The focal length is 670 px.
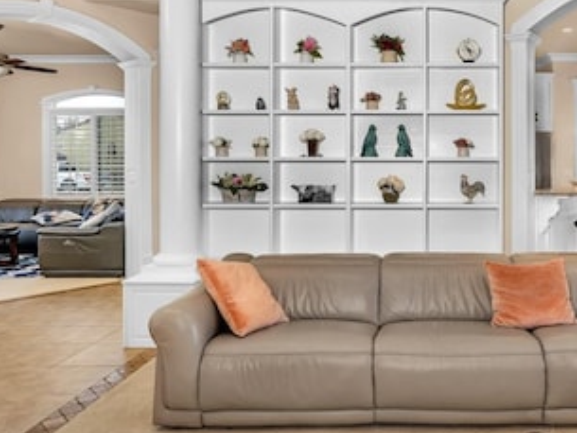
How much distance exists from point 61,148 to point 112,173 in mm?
856

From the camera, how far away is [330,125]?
5.42 metres

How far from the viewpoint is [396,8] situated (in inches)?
201

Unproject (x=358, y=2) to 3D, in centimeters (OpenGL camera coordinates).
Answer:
(55, 167, -517)

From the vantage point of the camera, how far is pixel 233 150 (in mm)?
5587

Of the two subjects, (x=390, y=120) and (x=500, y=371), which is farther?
(x=390, y=120)

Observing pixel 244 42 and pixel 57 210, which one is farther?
pixel 57 210

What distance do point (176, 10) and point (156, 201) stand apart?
306 cm

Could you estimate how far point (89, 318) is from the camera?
6.23m

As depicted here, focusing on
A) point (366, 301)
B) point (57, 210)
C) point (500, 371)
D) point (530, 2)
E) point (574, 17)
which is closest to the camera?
point (500, 371)

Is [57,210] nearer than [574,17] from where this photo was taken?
No

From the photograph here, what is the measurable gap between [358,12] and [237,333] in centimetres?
285

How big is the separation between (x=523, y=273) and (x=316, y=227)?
7.23ft

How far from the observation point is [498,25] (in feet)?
16.3

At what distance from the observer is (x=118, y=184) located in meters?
11.7

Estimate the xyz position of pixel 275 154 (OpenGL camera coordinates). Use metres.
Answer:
(-0.09, 0.50, -5.44)

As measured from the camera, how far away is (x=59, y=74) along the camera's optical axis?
11.3 metres

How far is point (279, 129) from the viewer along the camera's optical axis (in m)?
5.48

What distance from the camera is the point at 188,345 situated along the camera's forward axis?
3344mm

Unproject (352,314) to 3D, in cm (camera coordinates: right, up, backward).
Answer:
(37, -55, -381)

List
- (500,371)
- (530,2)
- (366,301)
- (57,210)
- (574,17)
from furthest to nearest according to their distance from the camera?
(57,210), (574,17), (530,2), (366,301), (500,371)

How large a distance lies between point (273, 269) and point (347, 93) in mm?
1852

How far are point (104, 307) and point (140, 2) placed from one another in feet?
9.48
